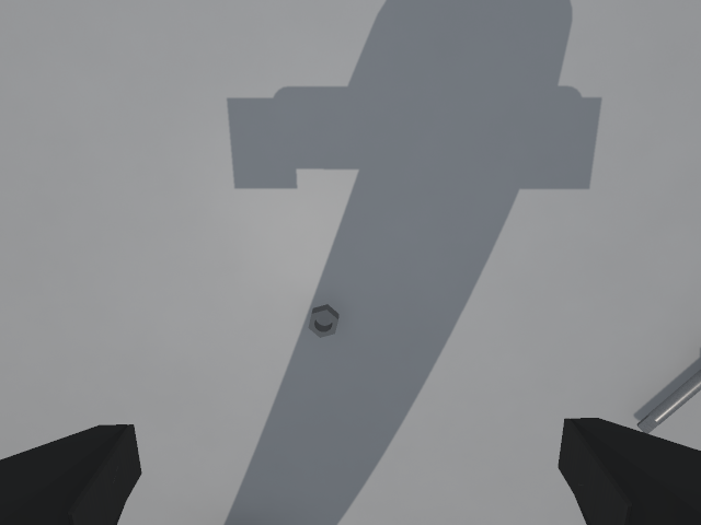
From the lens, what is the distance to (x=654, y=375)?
0.301 m

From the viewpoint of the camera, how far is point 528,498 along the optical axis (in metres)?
0.333

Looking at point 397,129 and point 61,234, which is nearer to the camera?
point 397,129

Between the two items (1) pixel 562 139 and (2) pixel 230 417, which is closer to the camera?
(1) pixel 562 139

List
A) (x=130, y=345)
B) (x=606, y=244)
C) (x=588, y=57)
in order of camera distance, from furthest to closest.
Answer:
(x=130, y=345) → (x=606, y=244) → (x=588, y=57)

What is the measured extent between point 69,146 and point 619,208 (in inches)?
11.85

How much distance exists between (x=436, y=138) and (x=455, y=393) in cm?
15.7

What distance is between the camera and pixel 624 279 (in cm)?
28.2

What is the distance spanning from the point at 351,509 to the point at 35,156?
0.294 meters

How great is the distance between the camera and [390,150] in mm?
262

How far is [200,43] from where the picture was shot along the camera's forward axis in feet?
0.813

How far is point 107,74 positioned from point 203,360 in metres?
0.169

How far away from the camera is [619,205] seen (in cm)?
26.9

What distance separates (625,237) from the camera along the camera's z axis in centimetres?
27.4

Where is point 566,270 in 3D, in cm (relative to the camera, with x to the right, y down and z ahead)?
(12.4, 0.5, 28.1)

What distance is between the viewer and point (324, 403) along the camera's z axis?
0.313 metres

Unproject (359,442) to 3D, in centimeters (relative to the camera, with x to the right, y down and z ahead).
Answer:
(0.6, 11.8, 32.1)
